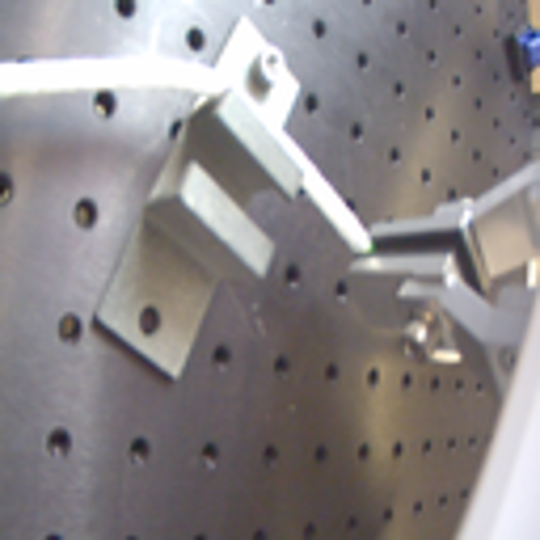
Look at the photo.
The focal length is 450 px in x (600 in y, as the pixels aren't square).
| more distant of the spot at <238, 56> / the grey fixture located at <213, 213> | The spot at <238, 56>. |
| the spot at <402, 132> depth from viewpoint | 0.201 meters. |
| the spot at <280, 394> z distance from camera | 0.161 meters. |
